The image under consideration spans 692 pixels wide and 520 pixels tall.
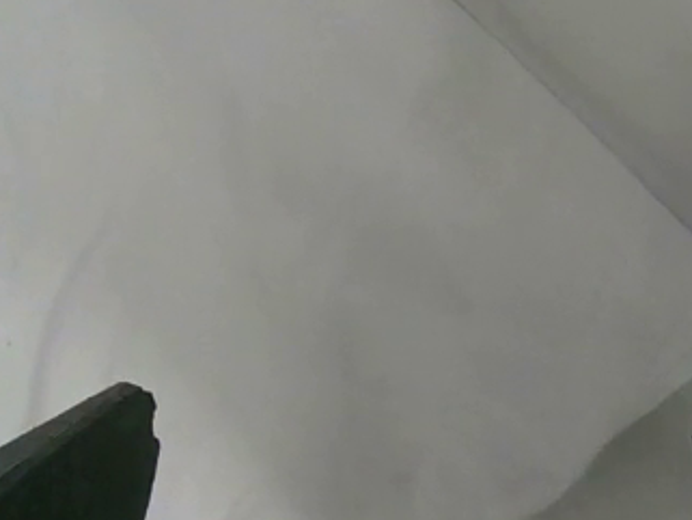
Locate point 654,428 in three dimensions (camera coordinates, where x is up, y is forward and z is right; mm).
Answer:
(-38, 203, 70)

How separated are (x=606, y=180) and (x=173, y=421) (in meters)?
0.144

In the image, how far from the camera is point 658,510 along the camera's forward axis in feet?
0.674

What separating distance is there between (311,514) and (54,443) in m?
0.147

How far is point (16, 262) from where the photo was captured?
0.964ft

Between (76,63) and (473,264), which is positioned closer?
(473,264)

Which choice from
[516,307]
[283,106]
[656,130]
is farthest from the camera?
[283,106]

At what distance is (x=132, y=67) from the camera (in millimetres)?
260

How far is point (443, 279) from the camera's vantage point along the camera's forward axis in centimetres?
22.3

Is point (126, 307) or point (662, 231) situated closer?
point (662, 231)

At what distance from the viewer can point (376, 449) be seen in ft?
0.787

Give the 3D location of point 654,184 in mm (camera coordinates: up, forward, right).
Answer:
(16, 195, 66)

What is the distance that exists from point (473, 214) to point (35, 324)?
0.492 feet

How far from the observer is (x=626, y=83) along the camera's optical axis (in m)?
0.195

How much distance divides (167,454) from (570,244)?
138 mm

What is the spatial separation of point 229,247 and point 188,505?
0.264ft

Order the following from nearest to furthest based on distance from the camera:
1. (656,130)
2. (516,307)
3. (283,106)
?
(656,130) → (516,307) → (283,106)

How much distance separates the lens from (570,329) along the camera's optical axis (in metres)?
0.209

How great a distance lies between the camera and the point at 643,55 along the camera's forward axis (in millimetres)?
192

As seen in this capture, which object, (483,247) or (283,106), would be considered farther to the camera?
(283,106)

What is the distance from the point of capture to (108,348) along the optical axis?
281 mm

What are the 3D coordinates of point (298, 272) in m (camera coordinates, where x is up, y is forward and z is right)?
(-0.004, 0.243, -0.012)

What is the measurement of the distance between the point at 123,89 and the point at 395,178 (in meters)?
0.086
